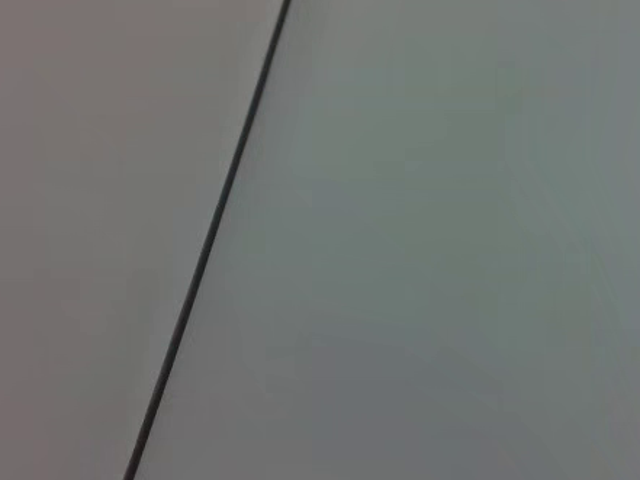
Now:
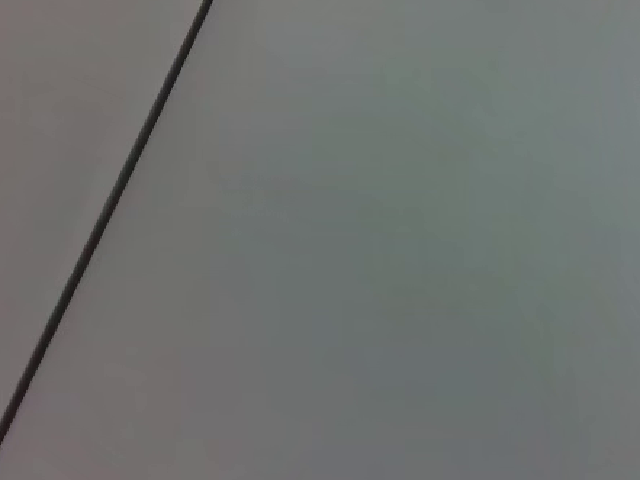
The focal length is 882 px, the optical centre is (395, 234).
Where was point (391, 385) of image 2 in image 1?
out of view
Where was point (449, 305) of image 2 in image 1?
[491, 441]
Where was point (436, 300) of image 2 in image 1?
[477, 439]
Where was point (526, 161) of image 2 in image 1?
[545, 288]
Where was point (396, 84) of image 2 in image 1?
[411, 234]
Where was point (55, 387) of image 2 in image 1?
out of view
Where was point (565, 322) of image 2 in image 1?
[609, 442]
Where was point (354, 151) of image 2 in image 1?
[379, 304]
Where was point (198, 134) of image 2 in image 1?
[231, 311]
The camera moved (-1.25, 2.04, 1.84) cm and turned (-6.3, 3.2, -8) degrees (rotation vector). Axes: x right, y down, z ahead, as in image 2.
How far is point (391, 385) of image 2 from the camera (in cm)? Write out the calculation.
Same point in image 1: out of view, so can't triangulate
Estimated depth ≈ 34.8 cm
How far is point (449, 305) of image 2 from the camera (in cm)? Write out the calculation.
Same point in image 1: (491, 441)
Lens distortion: small
Corrected for the turn = (491, 441) rotated by (6.3, -3.2, 8) degrees = (418, 348)
Parallax in y = 348 − 305 = 43 px
Pixels from centre = 348 − 234 = 114 px
Depth = (focal length × move down − pixels from centre × move ahead) / parallax = (882 × 2.04 − 114 × 1.84) / 43 = (1799.28 − 209.76) / 43 = 1589.52 / 43 = 37.0 cm
